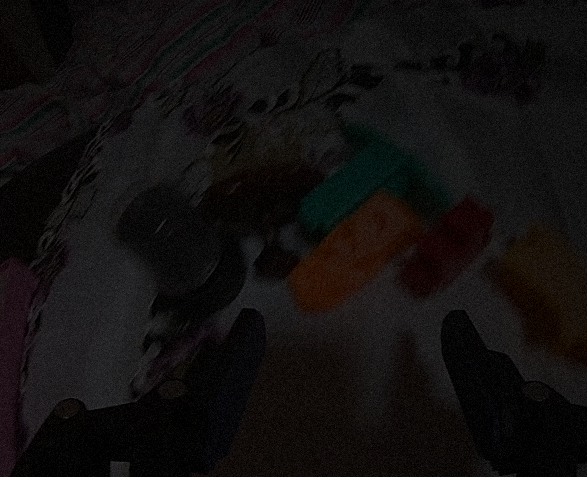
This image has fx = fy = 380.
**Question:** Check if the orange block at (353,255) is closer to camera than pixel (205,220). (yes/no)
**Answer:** Yes.

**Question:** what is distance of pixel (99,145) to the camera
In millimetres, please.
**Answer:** Approx. 355 mm.

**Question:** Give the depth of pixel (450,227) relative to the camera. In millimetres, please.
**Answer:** Approx. 146 mm.

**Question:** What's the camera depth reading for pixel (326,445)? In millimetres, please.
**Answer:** Approx. 141 mm.

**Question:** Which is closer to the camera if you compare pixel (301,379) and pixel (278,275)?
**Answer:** Pixel (301,379).

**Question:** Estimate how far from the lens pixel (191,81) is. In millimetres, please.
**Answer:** Approx. 354 mm.

